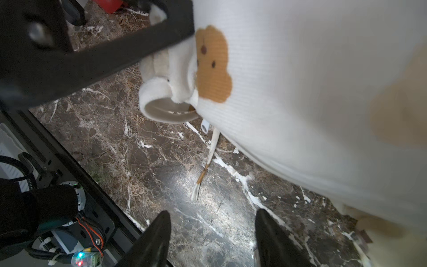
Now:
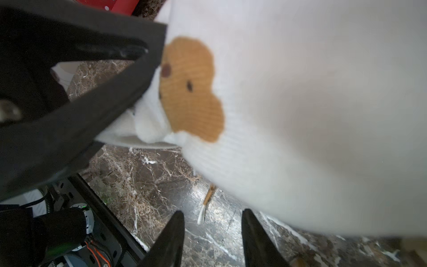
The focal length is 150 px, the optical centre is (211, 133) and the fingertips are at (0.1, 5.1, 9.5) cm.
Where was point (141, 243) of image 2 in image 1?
[134, 221]
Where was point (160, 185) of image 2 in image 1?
[155, 168]
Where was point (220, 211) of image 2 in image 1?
[212, 195]
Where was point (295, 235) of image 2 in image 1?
[275, 218]
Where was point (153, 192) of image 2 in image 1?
[148, 174]
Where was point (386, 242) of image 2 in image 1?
[345, 225]
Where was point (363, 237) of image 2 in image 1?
[329, 221]
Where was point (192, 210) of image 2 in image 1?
[185, 193]
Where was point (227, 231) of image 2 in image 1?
[216, 212]
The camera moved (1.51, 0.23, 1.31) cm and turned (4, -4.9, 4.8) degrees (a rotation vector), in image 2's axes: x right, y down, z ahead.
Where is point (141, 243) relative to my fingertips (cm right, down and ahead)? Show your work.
Same point in image 1: (134, 221)
Lens distortion: small
With the camera's turn undone = (134, 221) rotated by (-4, 4.9, -4.8) degrees = (154, 238)
Parallax in x = 154 − 141 = 13 px
Pixels from centre = 154 − 211 = -57 px
Depth = (focal length × move right − pixels from centre × move ahead) / parallax = (150 × 1.51 − (-57) × 1.31) / 13 = (226.5 − (-74.67)) / 13 = 301.17 / 13 = 23.2 cm
Right of the camera ≈ -10.8 cm
Down from the camera ≈ 16.1 cm
From the fingertips = (right, down, depth) − fingertips = (-10.8, 16.1, 23.2) − (0.1, 5.1, 9.5) = (-10.9, 11.0, 13.7) cm
If I closed now, would that point be between the fingertips? no
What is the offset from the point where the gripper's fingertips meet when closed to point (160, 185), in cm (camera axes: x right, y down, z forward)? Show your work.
Same point in image 1: (155, 168)
Lens distortion: small
With the camera's turn undone = (155, 168) rotated by (-4, 4.9, -4.8) degrees = (172, 182)
Parallax in x = 172 − 160 = 12 px
Pixels from centre = 172 − 211 = -39 px
Depth = (focal length × move right − pixels from centre × move ahead) / parallax = (150 × 1.51 − (-39) × 1.31) / 12 = (226.5 − (-51.09)) / 12 = 277.59 / 12 = 23.1 cm
Right of the camera ≈ -8.0 cm
Down from the camera ≈ 7.5 cm
From the fingertips = (right, down, depth) − fingertips = (-8.0, 7.5, 23.1) − (0.1, 5.1, 9.5) = (-8.1, 2.4, 13.6) cm
If I closed now, would that point be between the fingertips? no
